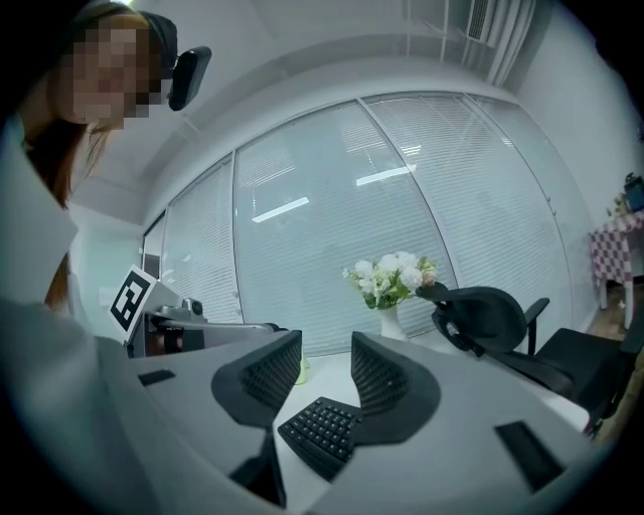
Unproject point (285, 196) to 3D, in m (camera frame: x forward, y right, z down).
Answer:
(0.786, -0.222, -0.332)

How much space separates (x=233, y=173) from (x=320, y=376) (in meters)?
1.309

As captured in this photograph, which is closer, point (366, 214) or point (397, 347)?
point (397, 347)

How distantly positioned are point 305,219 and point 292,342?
2.278 feet

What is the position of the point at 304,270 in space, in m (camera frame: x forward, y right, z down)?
(0.701, -0.099, 0.061)

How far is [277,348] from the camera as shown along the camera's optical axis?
75 mm

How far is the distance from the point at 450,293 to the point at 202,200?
60.46 inches

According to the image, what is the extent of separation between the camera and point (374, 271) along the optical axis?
314 millimetres

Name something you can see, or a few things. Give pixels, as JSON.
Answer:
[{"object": "keyboard", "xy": [323, 432]}]

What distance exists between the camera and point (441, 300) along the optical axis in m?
0.246

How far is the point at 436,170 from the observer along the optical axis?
59.9 cm

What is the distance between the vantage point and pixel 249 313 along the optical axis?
2.430 feet

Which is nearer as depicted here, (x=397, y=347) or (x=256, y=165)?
(x=397, y=347)

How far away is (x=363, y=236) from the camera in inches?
25.80

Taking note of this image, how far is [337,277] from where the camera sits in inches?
25.97

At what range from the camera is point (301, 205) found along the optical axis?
0.754 m

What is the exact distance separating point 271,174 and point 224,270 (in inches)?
25.33

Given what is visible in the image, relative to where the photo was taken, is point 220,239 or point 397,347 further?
point 220,239
